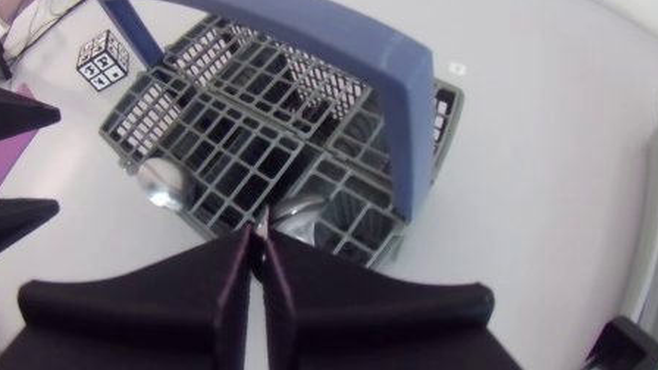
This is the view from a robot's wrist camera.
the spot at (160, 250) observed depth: 12 in.
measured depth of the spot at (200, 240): 11 in.
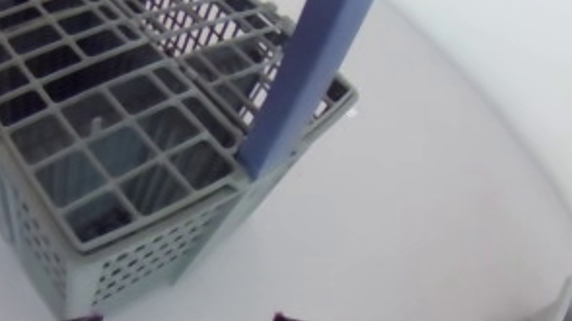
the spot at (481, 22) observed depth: 21 in.
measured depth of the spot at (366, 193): 14 in.
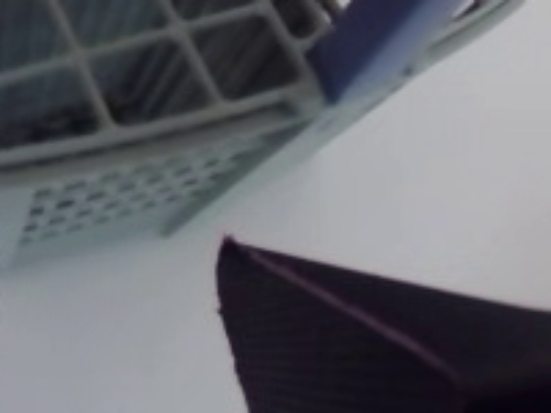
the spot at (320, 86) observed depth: 5 in.
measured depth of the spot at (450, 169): 11 in.
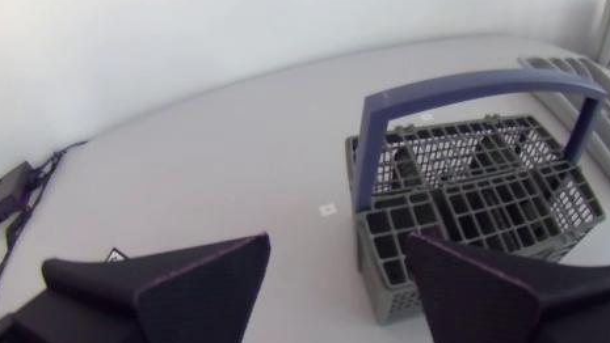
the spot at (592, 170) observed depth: 12 in.
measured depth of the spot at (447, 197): 8 in.
